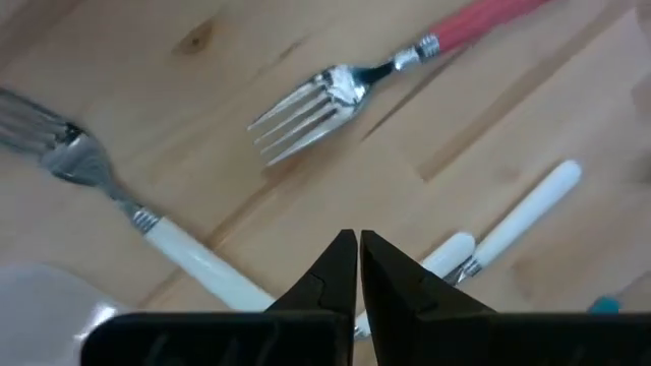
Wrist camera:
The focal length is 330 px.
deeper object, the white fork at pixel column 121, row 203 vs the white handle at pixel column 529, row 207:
the white handle
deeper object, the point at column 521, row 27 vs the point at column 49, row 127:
the point at column 521, row 27
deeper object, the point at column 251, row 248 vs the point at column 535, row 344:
the point at column 251, row 248
